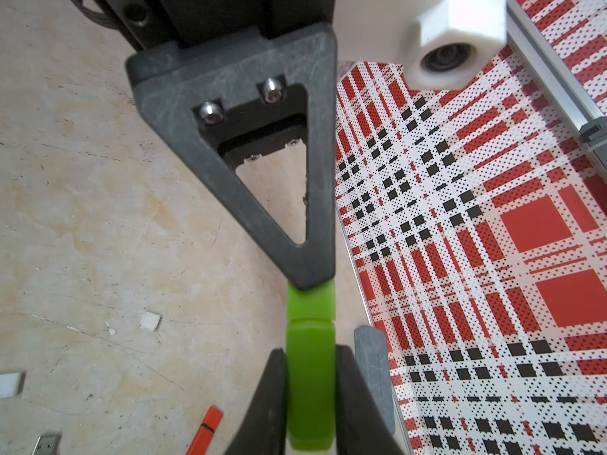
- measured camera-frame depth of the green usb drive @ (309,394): 3.7 inches.
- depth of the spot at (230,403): 12.5 inches.
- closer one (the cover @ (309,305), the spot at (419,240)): The cover @ (309,305).
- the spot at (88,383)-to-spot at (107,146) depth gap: 3.7 inches.
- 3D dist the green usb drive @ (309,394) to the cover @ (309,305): 1.2 inches.
